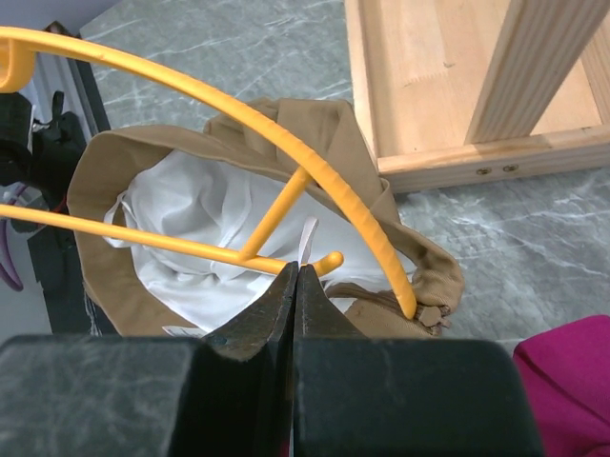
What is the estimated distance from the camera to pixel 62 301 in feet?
1.438

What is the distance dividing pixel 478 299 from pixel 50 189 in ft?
1.641

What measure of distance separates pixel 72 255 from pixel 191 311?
24.5 cm

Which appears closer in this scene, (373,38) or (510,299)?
(510,299)

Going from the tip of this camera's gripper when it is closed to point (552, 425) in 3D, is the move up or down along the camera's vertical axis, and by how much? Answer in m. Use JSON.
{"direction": "down", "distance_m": 0.101}

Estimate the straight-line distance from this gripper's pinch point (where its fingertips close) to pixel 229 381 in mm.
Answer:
105

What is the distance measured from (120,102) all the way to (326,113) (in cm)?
32.2

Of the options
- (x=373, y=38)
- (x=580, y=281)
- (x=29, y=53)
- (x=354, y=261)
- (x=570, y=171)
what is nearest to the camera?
(x=29, y=53)

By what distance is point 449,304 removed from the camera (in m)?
0.173

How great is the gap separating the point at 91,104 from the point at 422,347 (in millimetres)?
627

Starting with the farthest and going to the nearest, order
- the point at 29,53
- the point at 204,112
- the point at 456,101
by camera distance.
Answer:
the point at 204,112 → the point at 456,101 → the point at 29,53

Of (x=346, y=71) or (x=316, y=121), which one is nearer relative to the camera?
(x=316, y=121)

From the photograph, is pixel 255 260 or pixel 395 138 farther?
pixel 395 138

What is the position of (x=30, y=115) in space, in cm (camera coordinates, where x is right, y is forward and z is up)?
(-31.3, 41.1, 12.3)

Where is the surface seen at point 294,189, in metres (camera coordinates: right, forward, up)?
(-0.007, 0.138, 0.014)

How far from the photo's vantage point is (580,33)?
0.206m

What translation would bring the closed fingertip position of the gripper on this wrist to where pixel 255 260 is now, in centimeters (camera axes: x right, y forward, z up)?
(-2.0, 1.7, 0.4)

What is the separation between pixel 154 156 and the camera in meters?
0.288

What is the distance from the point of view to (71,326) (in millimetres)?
425

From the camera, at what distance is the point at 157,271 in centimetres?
31.8

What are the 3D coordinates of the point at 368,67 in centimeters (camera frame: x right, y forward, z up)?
(5.7, 38.2, 16.3)

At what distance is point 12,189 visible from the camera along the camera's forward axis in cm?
51.1

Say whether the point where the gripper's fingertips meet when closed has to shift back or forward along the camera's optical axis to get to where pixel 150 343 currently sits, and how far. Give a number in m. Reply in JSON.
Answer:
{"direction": "back", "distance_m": 0.115}

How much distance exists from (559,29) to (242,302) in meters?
0.271

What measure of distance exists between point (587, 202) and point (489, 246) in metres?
0.093

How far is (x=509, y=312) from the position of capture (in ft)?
1.052

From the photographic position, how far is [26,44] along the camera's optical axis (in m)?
0.150
